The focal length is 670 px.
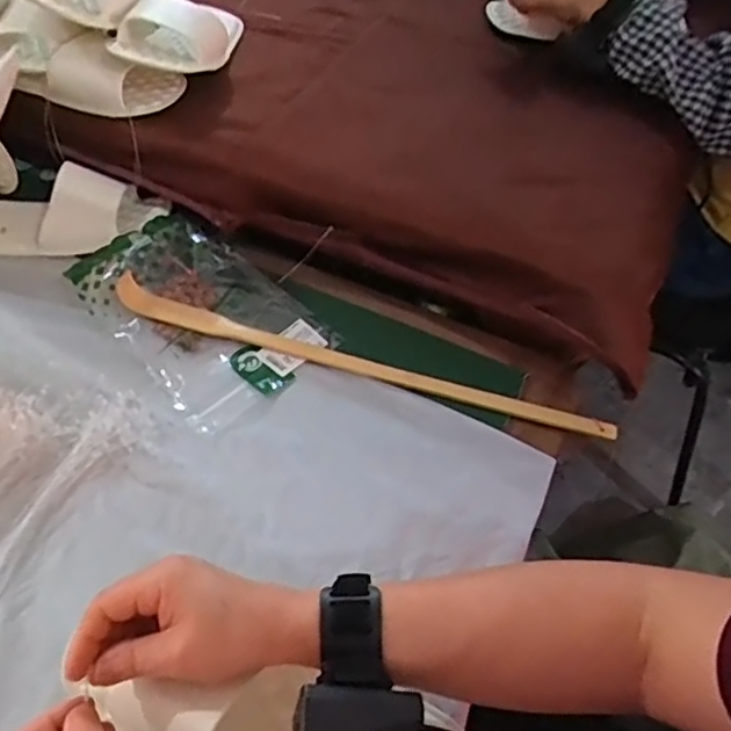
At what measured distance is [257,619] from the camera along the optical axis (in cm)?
38.5

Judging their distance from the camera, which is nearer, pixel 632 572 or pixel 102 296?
pixel 632 572

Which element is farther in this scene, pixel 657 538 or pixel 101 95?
pixel 657 538

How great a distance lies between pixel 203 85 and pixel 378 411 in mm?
408

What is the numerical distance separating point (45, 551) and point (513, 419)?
1.291ft

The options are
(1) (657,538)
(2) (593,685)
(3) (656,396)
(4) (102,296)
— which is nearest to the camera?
(2) (593,685)

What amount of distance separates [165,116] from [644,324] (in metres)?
0.513

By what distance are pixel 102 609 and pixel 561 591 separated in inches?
10.36

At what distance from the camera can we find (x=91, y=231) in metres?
0.703

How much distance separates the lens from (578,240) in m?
0.600

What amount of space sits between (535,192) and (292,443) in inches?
12.37

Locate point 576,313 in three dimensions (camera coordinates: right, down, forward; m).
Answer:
(0.177, -0.043, 0.567)

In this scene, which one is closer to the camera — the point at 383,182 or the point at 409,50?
the point at 383,182

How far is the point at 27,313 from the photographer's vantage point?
0.652 meters

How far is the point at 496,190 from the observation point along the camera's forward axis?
2.036 ft

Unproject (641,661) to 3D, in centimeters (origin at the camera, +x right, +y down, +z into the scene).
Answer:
(15.2, 16.3, 37.1)

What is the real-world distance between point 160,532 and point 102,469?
76 mm

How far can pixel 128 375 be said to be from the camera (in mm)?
609

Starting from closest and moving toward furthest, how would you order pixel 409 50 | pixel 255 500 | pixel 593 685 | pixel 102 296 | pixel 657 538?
pixel 593 685 < pixel 255 500 < pixel 102 296 < pixel 409 50 < pixel 657 538

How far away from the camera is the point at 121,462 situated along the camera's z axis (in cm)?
55.9

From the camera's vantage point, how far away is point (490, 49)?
0.777 metres

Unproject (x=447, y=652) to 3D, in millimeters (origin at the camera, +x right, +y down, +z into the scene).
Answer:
(46, 162, 380)

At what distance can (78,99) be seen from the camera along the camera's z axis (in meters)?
0.687
